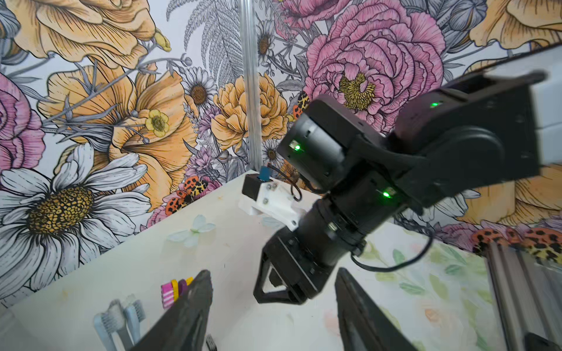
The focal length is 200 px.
Tell me: the spot at pixel (479, 155) or the spot at pixel (277, 121), which is nearer the camera?
=> That would be the spot at pixel (479, 155).
So how far away from us is the spot at pixel (251, 124) in this picture?
=> Maybe 30.7 inches.
Is the spot at pixel (102, 86) nearer to the camera than the spot at pixel (282, 278), or the other way round?
=> The nearer one is the spot at pixel (282, 278).
Tell me the distance from the viewpoint to the spot at pixel (74, 302).
=> That's 14.6 inches.
please estimate depth for the spot at pixel (63, 59)
=> Somewhere near 14.1 inches.
